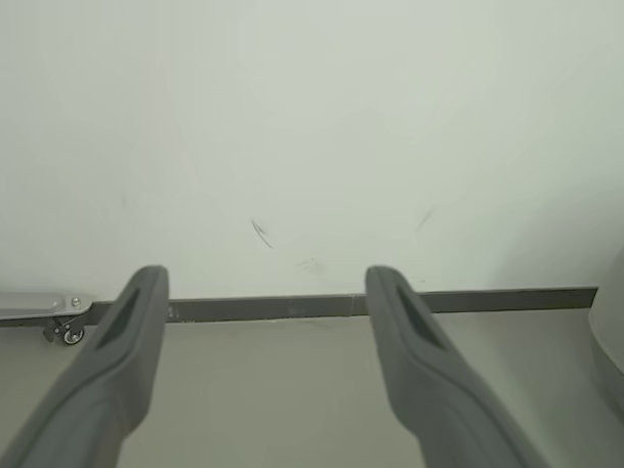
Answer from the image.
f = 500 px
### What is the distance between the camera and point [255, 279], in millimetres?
872

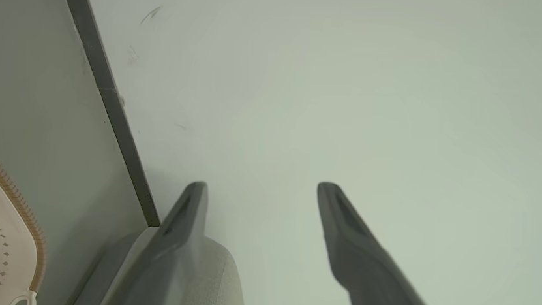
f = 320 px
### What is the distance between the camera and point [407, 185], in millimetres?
849

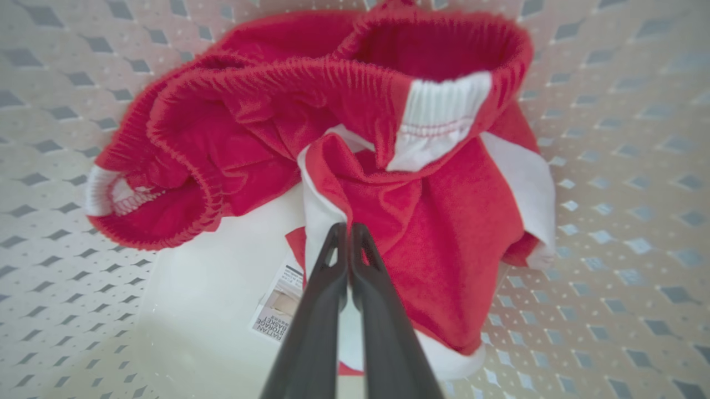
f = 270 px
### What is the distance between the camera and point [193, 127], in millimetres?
124

